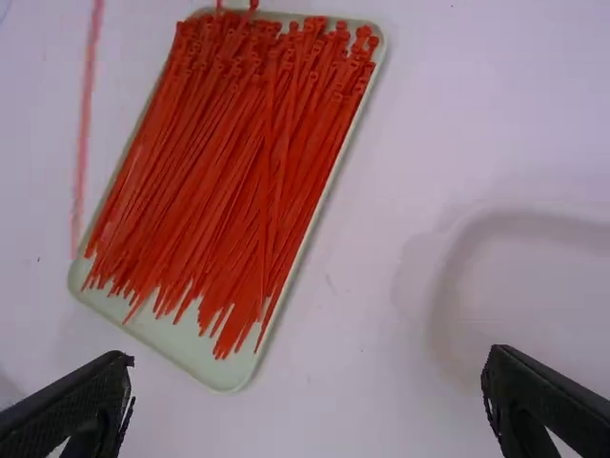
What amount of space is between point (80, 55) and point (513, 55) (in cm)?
55.2

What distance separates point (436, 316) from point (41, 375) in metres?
0.434

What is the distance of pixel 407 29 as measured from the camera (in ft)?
1.167

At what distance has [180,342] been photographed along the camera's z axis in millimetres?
364

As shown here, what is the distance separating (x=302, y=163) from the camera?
1.158 feet

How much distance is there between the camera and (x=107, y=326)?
402 millimetres

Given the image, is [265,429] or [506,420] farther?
[265,429]

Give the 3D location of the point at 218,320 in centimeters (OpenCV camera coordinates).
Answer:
(-8.2, 8.1, 35.1)

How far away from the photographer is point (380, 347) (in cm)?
29.9

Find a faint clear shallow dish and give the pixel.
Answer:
[534,276]

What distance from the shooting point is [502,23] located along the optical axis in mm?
324

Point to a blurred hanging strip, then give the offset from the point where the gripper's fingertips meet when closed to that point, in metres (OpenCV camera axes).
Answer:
(86, 124), offset (-0.292, -0.179, 0.395)

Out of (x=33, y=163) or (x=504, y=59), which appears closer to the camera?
(x=504, y=59)

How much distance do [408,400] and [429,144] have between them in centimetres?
20.9

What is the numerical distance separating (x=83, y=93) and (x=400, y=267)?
1.617 ft

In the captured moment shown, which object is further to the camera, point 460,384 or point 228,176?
point 228,176

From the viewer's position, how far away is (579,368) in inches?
9.79

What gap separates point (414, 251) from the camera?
26.7cm

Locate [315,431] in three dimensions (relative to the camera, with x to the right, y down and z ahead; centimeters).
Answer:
(0.7, 16.1, 30.3)
